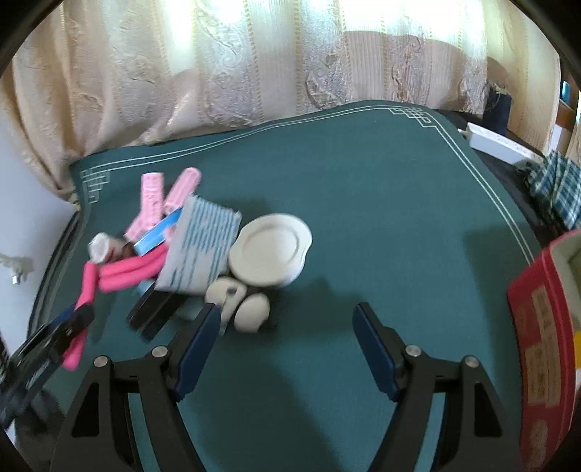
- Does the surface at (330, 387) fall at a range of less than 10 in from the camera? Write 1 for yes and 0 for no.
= 1
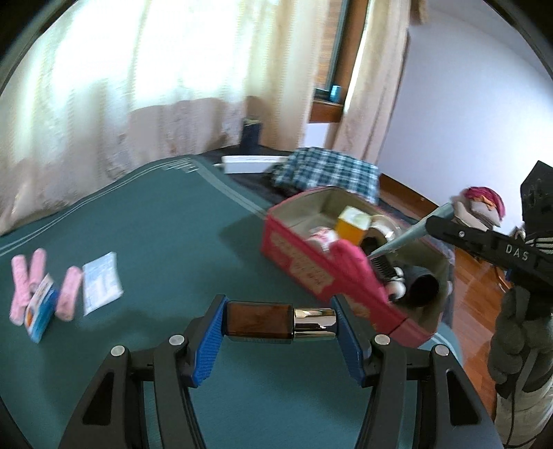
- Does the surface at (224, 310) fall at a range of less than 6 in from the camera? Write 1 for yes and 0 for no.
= 1
